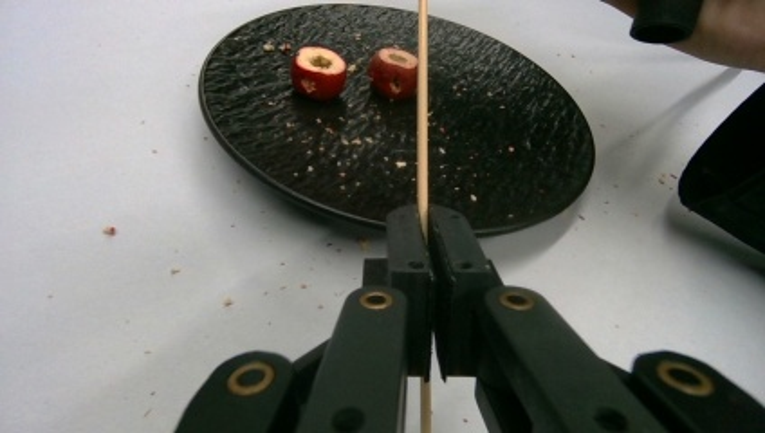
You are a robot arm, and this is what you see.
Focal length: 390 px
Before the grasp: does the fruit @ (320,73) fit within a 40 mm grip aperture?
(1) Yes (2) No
(1) Yes

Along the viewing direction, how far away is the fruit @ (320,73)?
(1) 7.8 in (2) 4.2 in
(1) 7.8 in

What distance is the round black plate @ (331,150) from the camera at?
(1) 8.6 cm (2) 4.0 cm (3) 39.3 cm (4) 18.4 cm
(4) 18.4 cm

